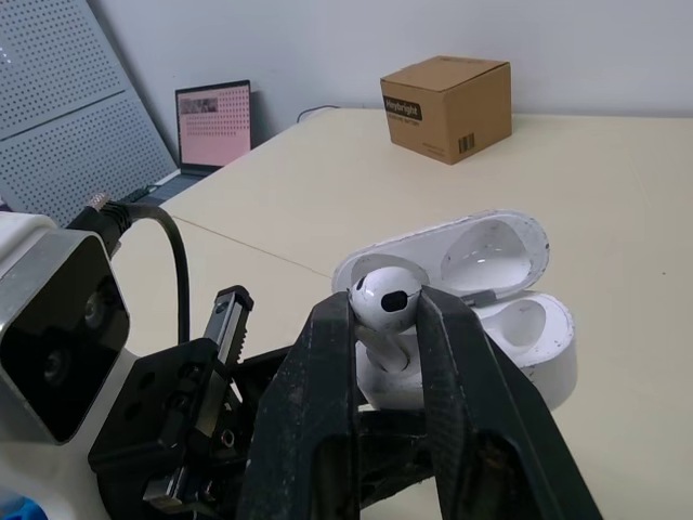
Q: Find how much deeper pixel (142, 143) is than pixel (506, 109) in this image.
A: About 690 mm
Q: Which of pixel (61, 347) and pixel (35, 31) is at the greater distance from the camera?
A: Pixel (35, 31)
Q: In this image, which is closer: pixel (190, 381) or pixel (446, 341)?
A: Pixel (446, 341)
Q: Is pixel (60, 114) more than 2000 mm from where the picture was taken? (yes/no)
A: No
